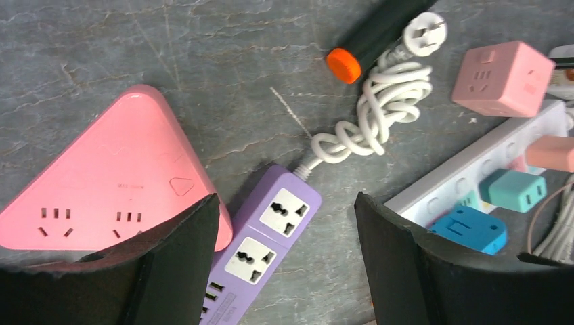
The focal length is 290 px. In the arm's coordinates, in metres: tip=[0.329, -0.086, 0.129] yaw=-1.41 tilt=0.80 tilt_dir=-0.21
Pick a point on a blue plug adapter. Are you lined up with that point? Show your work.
Blue plug adapter: at (467, 226)
Where the gripper would land if it went straight down: (241, 166)
Gap right in the image ≈ 0.214 m
Gap up in the image ≈ -0.065 m
Image right, in the arm's axes = (cos(yaw), sin(yaw)) = (cos(-1.41), sin(-1.41)) = (0.160, -0.987)
Image up, in the arm's axes = (-sin(yaw), cos(yaw)) = (0.987, 0.160)
Move = gap right × image right + gap up × image up = 0.214 × (0.160, -0.987) + (-0.065) × (0.987, 0.160) = (-0.030, -0.222) m
Target = tip + move = (0.329, -0.086) + (-0.030, -0.222) = (0.299, -0.308) m
Distance to move = √((-0.030)² + (-0.222)²) = 0.224 m
Lined up (within 0.02 m)? 0.224 ≥ 0.02, so no
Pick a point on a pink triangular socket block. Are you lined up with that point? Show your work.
Pink triangular socket block: at (126, 179)
Where the gripper would land if it went straight down: (241, 166)
Gap right in the image ≈ -0.085 m
Gap up in the image ≈ 0.002 m
Image right, in the arm's axes = (cos(yaw), sin(yaw)) = (cos(-1.41), sin(-1.41)) = (0.160, -0.987)
Image up, in the arm's axes = (-sin(yaw), cos(yaw)) = (0.987, 0.160)
Move = gap right × image right + gap up × image up = -0.085 × (0.160, -0.987) + 0.002 × (0.987, 0.160) = (-0.012, 0.084) m
Target = tip + move = (0.329, -0.086) + (-0.012, 0.084) = (0.317, -0.002) m
Distance to move = √((-0.012)² + 0.084²) = 0.085 m
Lined up (within 0.02 m)? 0.085 ≥ 0.02, so no
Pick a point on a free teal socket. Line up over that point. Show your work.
Free teal socket: at (513, 189)
Where the gripper would land if it went straight down: (241, 166)
Gap right in the image ≈ 0.266 m
Gap up in the image ≈ -0.031 m
Image right, in the arm's axes = (cos(yaw), sin(yaw)) = (cos(-1.41), sin(-1.41)) = (0.160, -0.987)
Image up, in the arm's axes = (-sin(yaw), cos(yaw)) = (0.987, 0.160)
Move = gap right × image right + gap up × image up = 0.266 × (0.160, -0.987) + (-0.031) × (0.987, 0.160) = (0.012, -0.268) m
Target = tip + move = (0.329, -0.086) + (0.012, -0.268) = (0.341, -0.354) m
Distance to move = √(0.012² + (-0.268)²) = 0.268 m
Already lined up (within 0.02 m)? 0.268 ≥ 0.02, so no
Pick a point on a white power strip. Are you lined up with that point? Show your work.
White power strip: at (447, 189)
Where the gripper would land if it went straight down: (241, 166)
Gap right in the image ≈ 0.216 m
Gap up in the image ≈ -0.033 m
Image right, in the arm's axes = (cos(yaw), sin(yaw)) = (cos(-1.41), sin(-1.41)) = (0.160, -0.987)
Image up, in the arm's axes = (-sin(yaw), cos(yaw)) = (0.987, 0.160)
Move = gap right × image right + gap up × image up = 0.216 × (0.160, -0.987) + (-0.033) × (0.987, 0.160) = (0.002, -0.218) m
Target = tip + move = (0.329, -0.086) + (0.002, -0.218) = (0.331, -0.304) m
Distance to move = √(0.002² + (-0.218)²) = 0.218 m
Lined up (within 0.02 m)? 0.218 ≥ 0.02, so no
